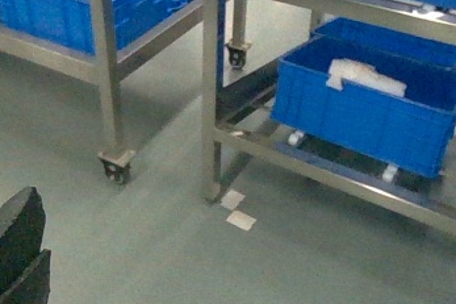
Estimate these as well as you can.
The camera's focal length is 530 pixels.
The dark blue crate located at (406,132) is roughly 409 millimetres across.
